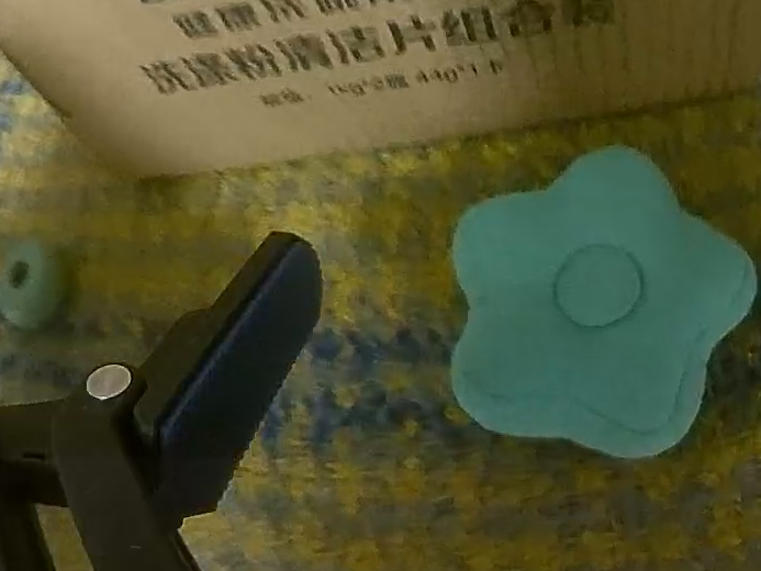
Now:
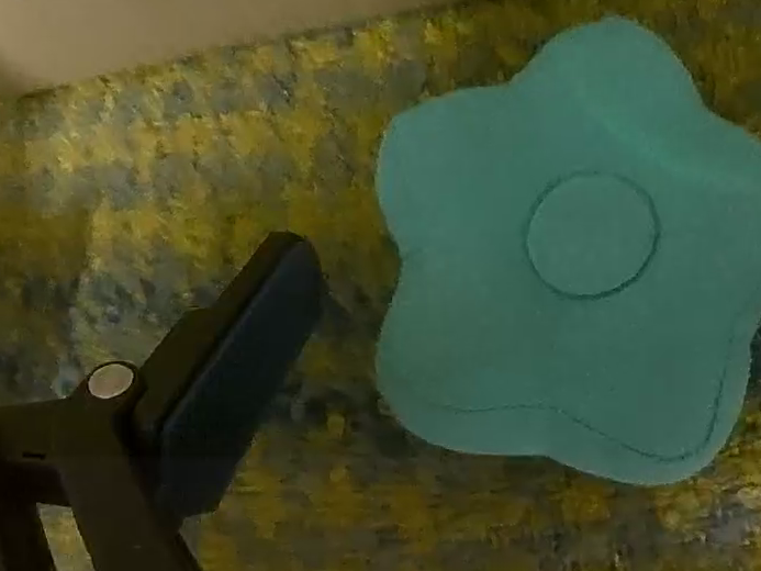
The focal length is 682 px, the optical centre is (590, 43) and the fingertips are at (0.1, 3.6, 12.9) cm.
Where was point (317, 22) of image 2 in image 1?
[402, 140]
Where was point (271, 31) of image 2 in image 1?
[367, 144]
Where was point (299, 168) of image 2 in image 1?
[388, 245]
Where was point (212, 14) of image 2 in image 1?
[324, 130]
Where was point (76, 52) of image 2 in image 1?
[208, 150]
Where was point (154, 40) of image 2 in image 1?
[275, 146]
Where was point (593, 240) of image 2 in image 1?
[600, 290]
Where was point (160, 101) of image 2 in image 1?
[271, 191]
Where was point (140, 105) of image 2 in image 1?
[253, 194]
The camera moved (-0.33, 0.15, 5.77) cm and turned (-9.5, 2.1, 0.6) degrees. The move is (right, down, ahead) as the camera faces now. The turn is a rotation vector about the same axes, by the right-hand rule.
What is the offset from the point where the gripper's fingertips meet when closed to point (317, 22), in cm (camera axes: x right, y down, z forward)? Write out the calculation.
Same point in image 1: (402, 140)
Lens distortion: too large to triangulate
Depth ≈ 14.8 cm
Right of the camera ≈ -6.3 cm
Down from the camera ≈ -0.5 cm
From the fingertips = (right, down, depth) - fingertips = (-6.3, -0.5, 14.8) - (0.1, 3.6, 12.9) = (-6.4, -4.1, 1.9) cm
Between the fingers? no
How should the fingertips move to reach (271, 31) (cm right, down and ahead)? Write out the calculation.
Same point in image 1: (367, 144)
Lens distortion: too large to triangulate
Depth ≈ 14.7 cm
Right of the camera ≈ -7.4 cm
Down from the camera ≈ -0.3 cm
From the fingertips = (right, down, depth) - fingertips = (-7.4, -0.3, 14.7) - (0.1, 3.6, 12.9) = (-7.5, -3.9, 1.8) cm
Between the fingers? no
